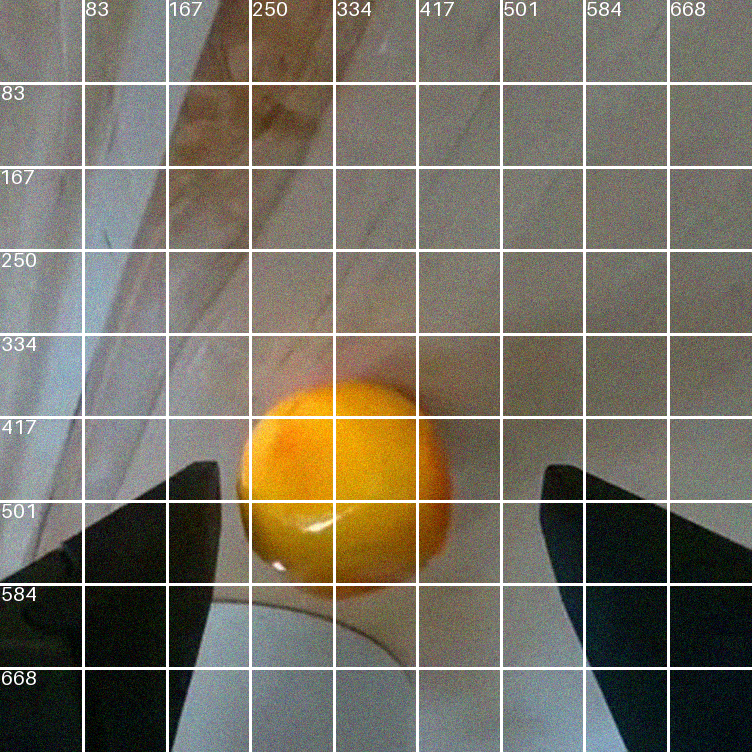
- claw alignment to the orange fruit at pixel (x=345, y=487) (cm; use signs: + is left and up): +0.6, +1.1
